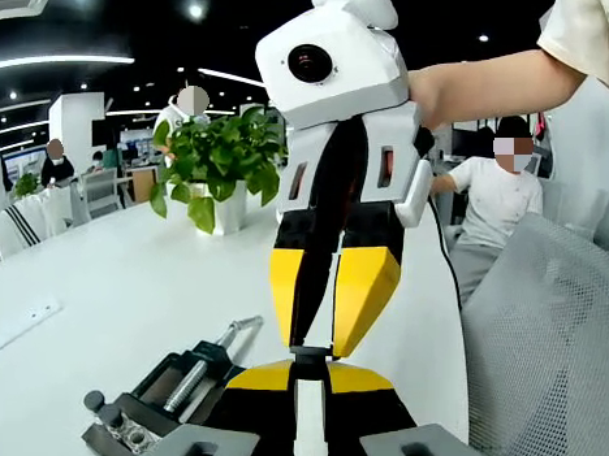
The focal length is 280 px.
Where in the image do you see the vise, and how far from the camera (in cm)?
(158, 398), 17.2 cm

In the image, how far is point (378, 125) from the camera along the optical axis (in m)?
0.13

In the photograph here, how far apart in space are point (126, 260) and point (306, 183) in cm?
53.4

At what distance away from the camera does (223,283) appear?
42.1 cm

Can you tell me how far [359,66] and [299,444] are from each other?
251mm

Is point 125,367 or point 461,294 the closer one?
point 125,367

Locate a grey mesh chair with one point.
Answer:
(581, 334)

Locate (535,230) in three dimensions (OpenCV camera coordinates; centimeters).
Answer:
(26.4, -0.3, 23.4)

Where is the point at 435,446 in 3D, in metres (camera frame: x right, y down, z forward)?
(0.031, 0.050, 0.044)

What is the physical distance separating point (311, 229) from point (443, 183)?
1282mm

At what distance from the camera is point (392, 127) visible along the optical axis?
0.13 metres

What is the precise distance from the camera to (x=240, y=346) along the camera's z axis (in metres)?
0.28

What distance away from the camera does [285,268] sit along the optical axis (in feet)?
0.42

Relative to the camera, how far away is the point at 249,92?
5124 mm

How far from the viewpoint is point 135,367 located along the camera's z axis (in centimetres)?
23.2

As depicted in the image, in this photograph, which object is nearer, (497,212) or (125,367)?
(125,367)

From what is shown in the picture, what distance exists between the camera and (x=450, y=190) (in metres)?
1.22

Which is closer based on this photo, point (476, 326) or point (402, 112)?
point (402, 112)

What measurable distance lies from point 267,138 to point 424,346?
0.52 m
